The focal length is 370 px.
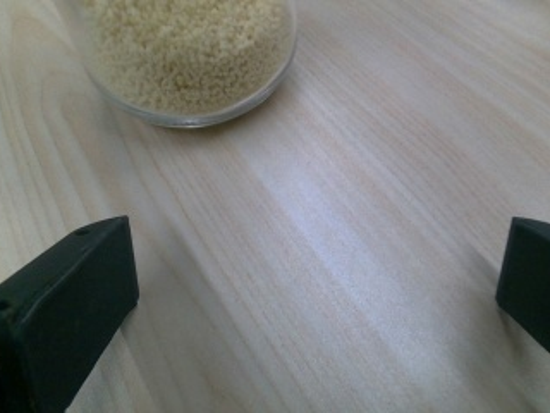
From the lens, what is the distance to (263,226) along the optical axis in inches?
5.43

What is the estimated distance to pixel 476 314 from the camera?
0.122 metres

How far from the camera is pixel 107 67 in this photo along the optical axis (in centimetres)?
14.0

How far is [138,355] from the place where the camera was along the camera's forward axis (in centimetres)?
11.6

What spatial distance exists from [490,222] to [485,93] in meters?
0.066

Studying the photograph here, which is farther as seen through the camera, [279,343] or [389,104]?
[389,104]

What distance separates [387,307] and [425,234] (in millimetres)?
31

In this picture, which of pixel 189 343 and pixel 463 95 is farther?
pixel 463 95

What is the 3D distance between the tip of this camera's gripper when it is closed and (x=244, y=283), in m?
0.032

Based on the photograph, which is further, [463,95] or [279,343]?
[463,95]

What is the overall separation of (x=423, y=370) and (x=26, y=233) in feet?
0.478

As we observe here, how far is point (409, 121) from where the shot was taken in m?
0.159

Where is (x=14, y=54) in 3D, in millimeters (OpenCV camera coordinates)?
(-126, -74, 182)

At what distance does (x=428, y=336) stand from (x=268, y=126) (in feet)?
0.330

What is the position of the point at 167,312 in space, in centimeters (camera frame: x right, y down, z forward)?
(-3.5, 3.5, 12.4)

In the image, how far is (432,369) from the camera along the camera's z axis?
0.114 m

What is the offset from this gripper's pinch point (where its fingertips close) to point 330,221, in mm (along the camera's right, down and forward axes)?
(10, -3, 26)

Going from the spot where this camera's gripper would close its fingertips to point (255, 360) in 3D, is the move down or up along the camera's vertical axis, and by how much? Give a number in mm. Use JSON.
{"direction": "down", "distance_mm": 40}

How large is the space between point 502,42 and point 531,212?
0.095 meters

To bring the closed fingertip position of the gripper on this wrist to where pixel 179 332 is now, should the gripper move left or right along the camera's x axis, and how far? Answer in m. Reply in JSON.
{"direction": "left", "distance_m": 0.042}

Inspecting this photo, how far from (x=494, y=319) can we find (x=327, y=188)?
0.072 meters

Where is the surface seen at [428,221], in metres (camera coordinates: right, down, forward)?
(0.057, 0.005, 0.137)

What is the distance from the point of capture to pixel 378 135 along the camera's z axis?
0.156m

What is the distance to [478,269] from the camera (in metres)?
0.128

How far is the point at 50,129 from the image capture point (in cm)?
16.1
